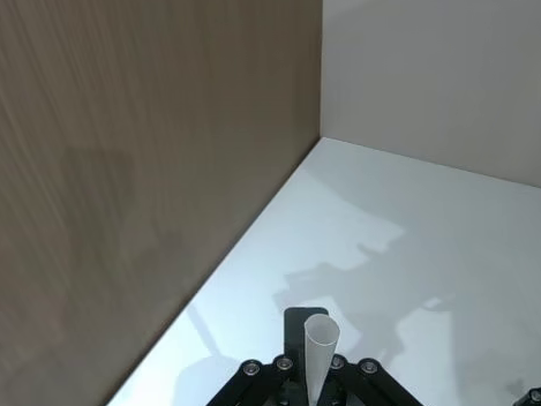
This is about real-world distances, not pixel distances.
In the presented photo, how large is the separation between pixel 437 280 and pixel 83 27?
44.6 cm

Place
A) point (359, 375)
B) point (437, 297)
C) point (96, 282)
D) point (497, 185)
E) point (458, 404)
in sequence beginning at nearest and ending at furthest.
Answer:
1. point (359, 375)
2. point (96, 282)
3. point (458, 404)
4. point (437, 297)
5. point (497, 185)

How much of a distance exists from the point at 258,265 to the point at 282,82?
0.239 m

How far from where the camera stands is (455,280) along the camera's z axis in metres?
0.530

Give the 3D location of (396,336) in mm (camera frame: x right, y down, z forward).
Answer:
(134, 142, 474)

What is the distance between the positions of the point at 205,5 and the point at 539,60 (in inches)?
16.79

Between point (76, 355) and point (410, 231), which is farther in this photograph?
point (410, 231)

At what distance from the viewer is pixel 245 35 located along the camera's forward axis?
18.93 inches

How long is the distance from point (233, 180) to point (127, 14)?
25.2 centimetres

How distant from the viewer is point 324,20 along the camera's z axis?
2.182ft

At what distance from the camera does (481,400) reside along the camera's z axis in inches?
16.31

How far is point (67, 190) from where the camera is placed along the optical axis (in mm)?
328

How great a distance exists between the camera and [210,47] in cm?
43.3

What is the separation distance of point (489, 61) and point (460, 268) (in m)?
0.277

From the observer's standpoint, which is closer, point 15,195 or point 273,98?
point 15,195

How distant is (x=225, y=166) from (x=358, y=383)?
399 mm

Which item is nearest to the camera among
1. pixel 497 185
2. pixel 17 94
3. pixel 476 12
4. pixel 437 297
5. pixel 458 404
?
pixel 17 94

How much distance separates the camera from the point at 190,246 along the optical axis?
504mm

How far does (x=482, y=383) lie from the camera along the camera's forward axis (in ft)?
1.402

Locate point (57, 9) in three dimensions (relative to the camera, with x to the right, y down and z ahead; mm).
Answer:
(-128, -116, 281)

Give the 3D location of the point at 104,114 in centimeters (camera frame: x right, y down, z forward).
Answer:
(-12.1, -6.4, 33.9)

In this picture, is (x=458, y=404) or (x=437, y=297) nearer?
(x=458, y=404)

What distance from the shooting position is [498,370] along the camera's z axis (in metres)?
0.437
